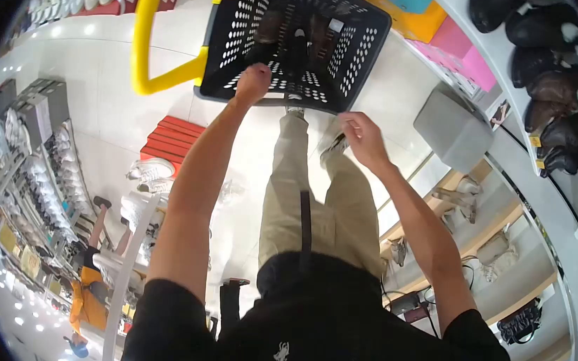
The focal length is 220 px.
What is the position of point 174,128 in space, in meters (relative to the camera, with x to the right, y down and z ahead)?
(-0.656, -0.295, 1.080)

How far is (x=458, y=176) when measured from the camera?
1038 mm

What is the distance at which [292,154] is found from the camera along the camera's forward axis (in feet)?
2.30

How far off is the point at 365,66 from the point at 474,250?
1149 mm

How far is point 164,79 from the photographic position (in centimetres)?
29.7

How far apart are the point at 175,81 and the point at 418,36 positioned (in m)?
0.86

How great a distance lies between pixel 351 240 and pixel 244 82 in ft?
1.57

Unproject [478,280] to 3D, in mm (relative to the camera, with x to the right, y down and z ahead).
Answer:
(1156, 611, 817)

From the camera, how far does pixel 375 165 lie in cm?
39.8

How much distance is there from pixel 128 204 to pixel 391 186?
47.50 inches

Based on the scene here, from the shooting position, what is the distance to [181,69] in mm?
336

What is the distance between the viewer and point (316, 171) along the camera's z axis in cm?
114.5

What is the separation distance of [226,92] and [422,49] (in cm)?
88.8

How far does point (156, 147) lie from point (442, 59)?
1389 millimetres

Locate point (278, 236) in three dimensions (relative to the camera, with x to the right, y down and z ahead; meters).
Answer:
(-0.026, 0.137, 0.519)

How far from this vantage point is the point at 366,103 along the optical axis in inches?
48.18

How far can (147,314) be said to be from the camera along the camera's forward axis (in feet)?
0.57

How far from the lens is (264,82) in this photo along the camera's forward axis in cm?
47.0
